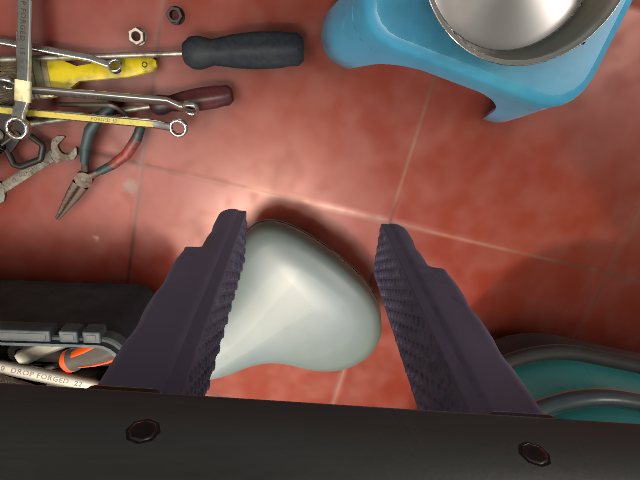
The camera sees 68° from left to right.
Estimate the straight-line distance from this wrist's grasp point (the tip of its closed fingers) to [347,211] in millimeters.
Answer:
372

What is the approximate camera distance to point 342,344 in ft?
1.817

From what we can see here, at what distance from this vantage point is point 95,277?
0.596 metres

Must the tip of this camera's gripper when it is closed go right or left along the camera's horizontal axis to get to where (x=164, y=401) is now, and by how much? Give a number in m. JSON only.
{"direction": "left", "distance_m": 0.021}

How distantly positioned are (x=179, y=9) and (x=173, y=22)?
1.4 cm

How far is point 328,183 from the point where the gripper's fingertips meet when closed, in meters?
0.363

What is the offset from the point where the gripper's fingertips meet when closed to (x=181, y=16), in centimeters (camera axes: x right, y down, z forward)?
(-14.0, -23.2, 28.1)

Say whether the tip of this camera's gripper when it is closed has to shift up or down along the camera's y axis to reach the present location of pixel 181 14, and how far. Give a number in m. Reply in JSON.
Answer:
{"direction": "up", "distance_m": 0.234}

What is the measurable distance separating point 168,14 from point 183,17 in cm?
1.5

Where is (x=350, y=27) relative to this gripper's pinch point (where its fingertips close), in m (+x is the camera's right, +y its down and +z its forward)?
(0.030, -0.186, 0.204)

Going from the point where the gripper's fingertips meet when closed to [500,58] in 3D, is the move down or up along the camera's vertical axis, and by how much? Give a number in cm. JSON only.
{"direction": "up", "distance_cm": 13.3}

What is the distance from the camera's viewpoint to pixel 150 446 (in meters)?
0.066

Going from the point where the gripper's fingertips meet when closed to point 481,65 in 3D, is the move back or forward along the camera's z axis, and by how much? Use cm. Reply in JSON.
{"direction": "forward", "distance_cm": 17.3}

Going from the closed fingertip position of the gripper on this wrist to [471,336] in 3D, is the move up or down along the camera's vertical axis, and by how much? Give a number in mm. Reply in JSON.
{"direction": "down", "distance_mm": 24}

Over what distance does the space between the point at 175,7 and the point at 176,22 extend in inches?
0.55

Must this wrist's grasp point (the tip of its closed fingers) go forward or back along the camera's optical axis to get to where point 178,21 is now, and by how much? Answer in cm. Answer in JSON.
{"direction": "forward", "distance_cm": 28.3}

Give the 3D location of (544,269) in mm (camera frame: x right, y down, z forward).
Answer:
(291, 38, 612)

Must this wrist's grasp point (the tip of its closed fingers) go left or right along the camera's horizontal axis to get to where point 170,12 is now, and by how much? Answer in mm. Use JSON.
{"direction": "left", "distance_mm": 151}

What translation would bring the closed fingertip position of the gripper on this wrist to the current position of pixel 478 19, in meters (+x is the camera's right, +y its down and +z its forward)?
(0.124, -0.168, 0.151)

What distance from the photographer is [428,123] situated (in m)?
0.544
